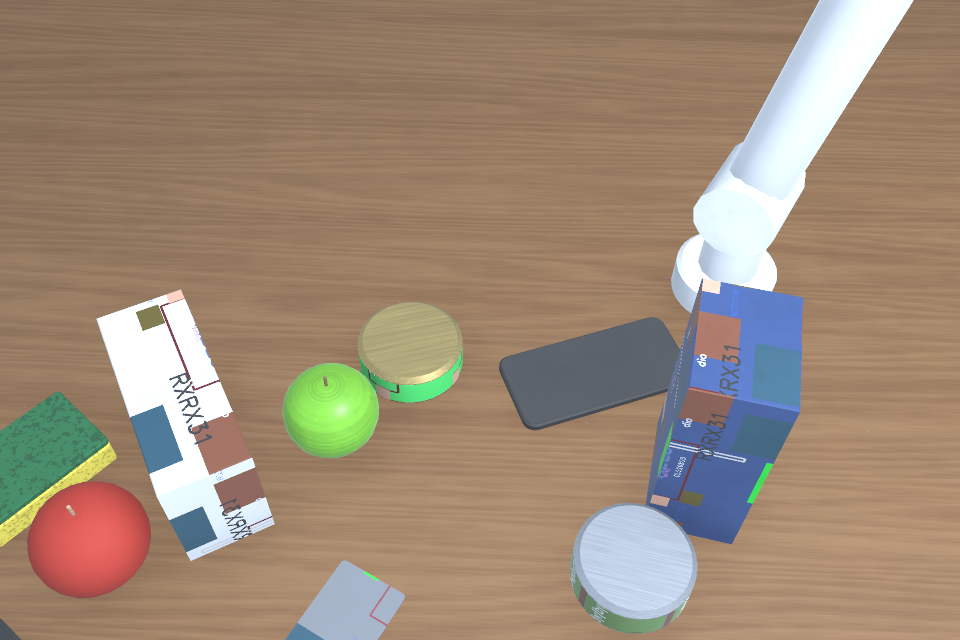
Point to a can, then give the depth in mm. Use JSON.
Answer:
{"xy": [633, 568], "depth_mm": 625}

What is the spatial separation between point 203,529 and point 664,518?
322 mm

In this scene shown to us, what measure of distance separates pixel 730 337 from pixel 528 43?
0.60m

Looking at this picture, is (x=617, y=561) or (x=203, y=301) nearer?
(x=617, y=561)

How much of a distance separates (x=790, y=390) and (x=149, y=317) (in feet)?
1.47

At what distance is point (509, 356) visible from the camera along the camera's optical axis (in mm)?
771

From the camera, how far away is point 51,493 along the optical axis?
674 millimetres

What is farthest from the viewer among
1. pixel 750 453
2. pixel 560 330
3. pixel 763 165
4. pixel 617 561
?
pixel 560 330

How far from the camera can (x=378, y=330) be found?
751mm

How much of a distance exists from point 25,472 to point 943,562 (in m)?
0.67

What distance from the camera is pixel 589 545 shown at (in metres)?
0.64

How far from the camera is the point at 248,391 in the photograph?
75.4 centimetres

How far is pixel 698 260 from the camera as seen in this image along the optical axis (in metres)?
0.81

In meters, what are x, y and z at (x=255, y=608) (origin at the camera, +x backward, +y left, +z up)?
(-0.639, 0.156, -0.200)

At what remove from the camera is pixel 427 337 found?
0.75 meters

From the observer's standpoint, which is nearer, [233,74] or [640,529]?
[640,529]

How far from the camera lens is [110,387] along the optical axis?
75.4 cm

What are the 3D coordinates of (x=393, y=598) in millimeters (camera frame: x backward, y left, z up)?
(-645, 60, -195)
